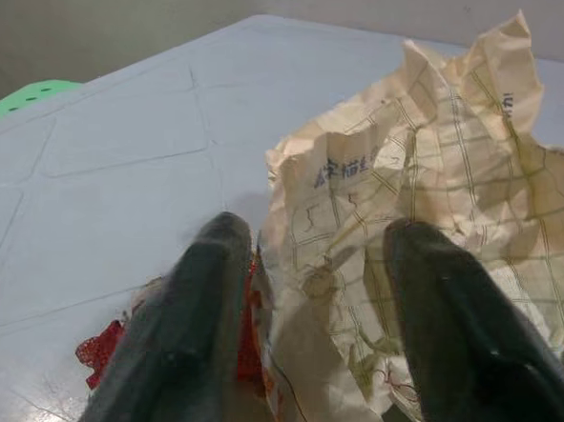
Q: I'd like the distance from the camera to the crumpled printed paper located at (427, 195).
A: around 13.3 centimeters
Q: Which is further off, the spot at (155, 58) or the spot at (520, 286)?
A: the spot at (155, 58)
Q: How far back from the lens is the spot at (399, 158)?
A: around 13.5 centimeters
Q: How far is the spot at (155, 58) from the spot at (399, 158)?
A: around 37.5 centimeters
